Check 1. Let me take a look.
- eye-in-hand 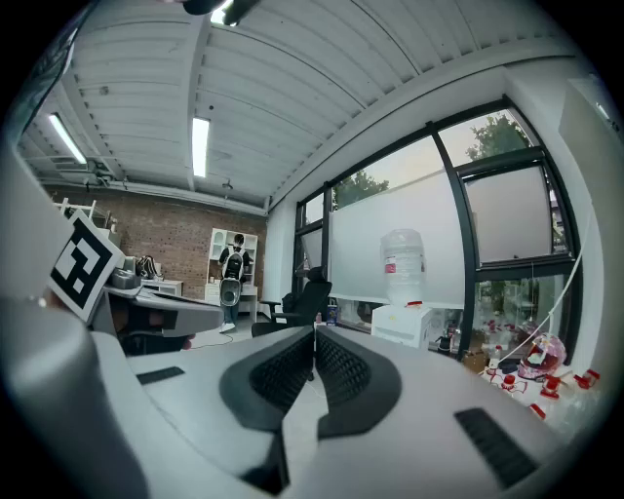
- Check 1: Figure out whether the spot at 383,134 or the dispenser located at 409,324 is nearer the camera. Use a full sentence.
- Of the two, the dispenser located at 409,324 and the spot at 383,134, the one nearest the camera is the dispenser located at 409,324.
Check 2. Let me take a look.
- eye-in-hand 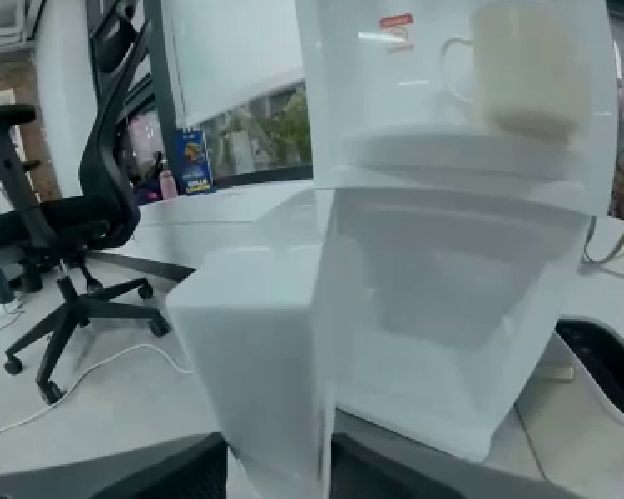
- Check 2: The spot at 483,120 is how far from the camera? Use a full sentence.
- From the lens, the spot at 483,120 is about 0.18 metres away.
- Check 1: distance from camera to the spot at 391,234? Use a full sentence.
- In camera coordinates, the spot at 391,234 has a depth of 0.85 metres.
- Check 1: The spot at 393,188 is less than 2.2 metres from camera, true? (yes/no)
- yes
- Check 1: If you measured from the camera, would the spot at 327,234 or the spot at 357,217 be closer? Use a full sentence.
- In the comparison between the spot at 327,234 and the spot at 357,217, the closer to the camera is the spot at 357,217.
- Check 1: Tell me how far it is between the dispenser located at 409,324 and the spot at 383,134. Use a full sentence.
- The actual distance between the dispenser located at 409,324 and the spot at 383,134 is close to 1.91 metres.
